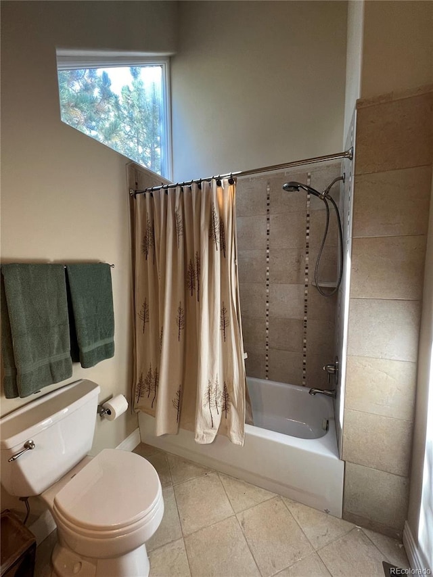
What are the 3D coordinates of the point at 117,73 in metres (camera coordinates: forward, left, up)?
(1.82, 0.74, 1.60)

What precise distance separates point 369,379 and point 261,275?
3.71ft

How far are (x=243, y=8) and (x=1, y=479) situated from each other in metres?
3.44

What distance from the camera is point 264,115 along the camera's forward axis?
2027 millimetres

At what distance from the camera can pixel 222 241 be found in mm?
1524

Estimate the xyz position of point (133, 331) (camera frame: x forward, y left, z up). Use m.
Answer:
(1.84, 0.62, -0.33)

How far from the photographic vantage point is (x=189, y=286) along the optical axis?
165 cm

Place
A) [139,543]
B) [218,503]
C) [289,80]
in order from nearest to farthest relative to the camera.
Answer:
[139,543] < [218,503] < [289,80]

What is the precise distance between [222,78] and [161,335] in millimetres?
2273

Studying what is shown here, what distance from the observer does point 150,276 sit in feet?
5.68

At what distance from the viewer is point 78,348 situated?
1354mm

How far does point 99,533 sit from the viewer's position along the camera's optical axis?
35.9 inches

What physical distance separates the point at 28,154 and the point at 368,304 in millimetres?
1760

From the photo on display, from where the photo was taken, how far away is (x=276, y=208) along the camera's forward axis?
2.02 metres

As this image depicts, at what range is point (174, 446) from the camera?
1812 millimetres

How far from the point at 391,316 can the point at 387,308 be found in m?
0.04

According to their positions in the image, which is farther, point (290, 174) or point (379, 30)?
point (290, 174)

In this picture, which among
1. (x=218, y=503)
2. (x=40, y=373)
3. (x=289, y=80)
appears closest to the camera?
(x=40, y=373)

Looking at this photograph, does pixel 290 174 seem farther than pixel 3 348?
Yes

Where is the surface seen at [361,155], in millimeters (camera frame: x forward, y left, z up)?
(1129, -671, 613)

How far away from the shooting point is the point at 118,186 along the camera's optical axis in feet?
5.41

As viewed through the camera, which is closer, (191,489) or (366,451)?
(366,451)

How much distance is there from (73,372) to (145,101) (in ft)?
7.48
